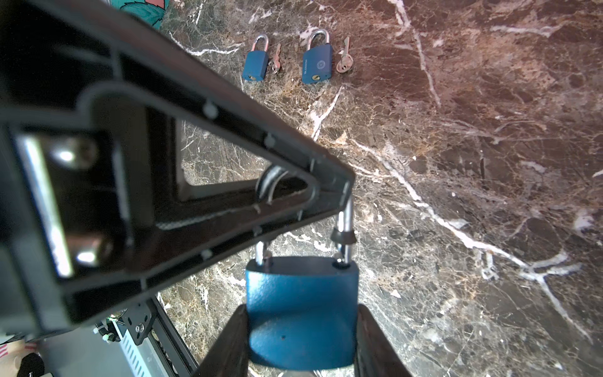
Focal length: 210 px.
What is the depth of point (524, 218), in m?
0.170
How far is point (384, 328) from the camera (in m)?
0.207
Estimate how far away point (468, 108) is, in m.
0.195
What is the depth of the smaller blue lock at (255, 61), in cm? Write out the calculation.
Actual size ≈ 7.4 cm
Opposite edges: (251, 80), (263, 34)
Size in pixels = √((263 - 251)² + (80 - 34)²) = 48 px
Distance = focal length × actual size / size in pixels = 210 × 7.4 / 48 = 32.4 cm
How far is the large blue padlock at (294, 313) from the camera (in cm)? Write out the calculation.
Actual size ≈ 4.2 cm
Opposite edges: (247, 313), (356, 313)
Size in pixels = 356 - 247 = 109 px
Distance = focal length × actual size / size in pixels = 210 × 4.2 / 109 = 8.1 cm
